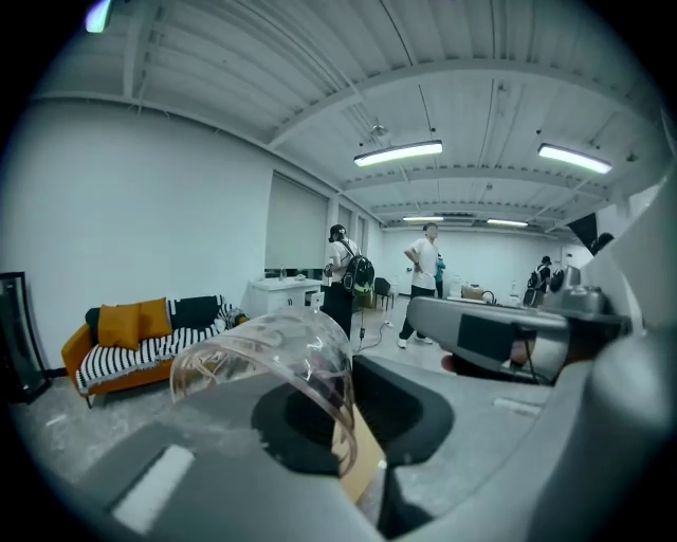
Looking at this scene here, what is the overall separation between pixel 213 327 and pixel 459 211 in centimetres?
505.7

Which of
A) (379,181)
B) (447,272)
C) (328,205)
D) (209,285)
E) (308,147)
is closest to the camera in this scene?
(209,285)

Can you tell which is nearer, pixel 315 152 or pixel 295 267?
pixel 315 152

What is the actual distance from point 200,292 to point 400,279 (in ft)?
16.780

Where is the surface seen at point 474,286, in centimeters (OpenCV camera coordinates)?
(382.3, 36.5, 383.2)

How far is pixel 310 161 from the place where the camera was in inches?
93.20

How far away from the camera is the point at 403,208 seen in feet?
13.003

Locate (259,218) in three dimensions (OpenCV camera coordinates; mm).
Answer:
(-1148, -771, 2019)

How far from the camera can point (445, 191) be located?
9.398ft

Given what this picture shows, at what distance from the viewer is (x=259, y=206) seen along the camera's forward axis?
1.992 m

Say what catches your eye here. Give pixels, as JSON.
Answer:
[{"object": "cup", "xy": [277, 355]}]

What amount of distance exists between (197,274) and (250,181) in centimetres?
136.6

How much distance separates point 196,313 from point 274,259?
1.377m

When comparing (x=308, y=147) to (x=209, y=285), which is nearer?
(x=209, y=285)

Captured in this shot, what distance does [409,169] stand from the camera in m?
2.403

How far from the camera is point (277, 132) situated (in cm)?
158.0

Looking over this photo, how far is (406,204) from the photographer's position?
3.908 meters

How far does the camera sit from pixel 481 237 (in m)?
3.767
